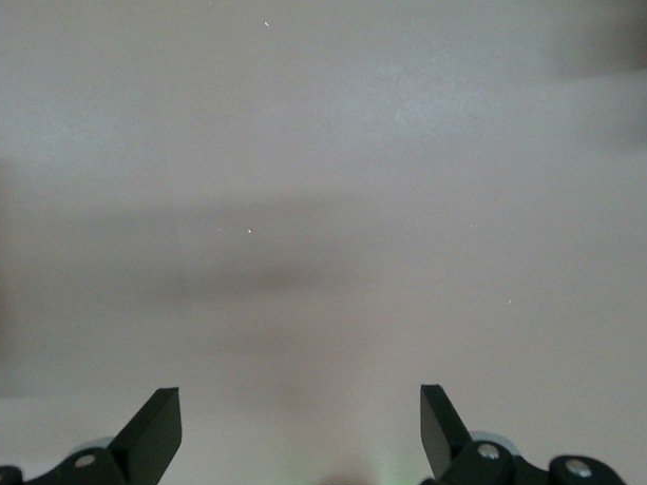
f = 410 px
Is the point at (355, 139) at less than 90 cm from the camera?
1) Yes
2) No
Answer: 1)
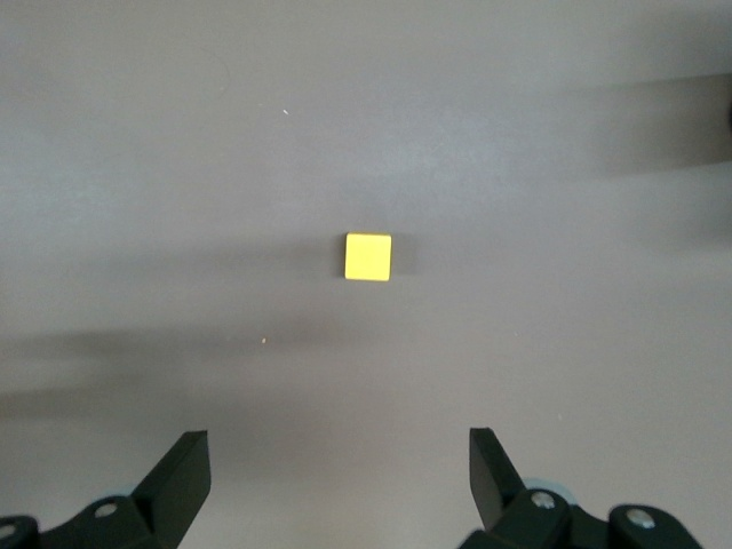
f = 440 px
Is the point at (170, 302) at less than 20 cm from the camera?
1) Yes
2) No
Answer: 2)
